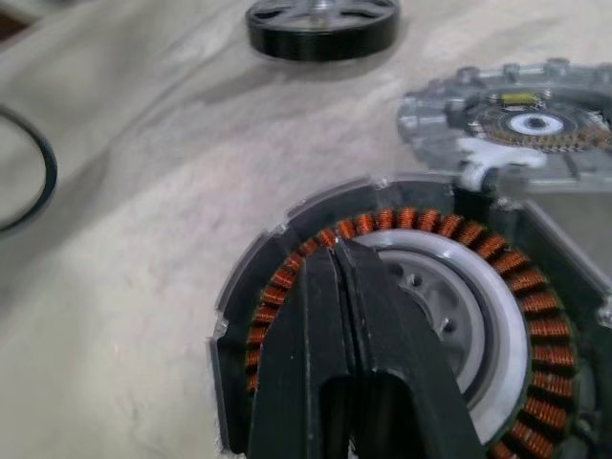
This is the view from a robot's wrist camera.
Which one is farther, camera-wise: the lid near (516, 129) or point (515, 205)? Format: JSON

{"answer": "lid near (516, 129)"}

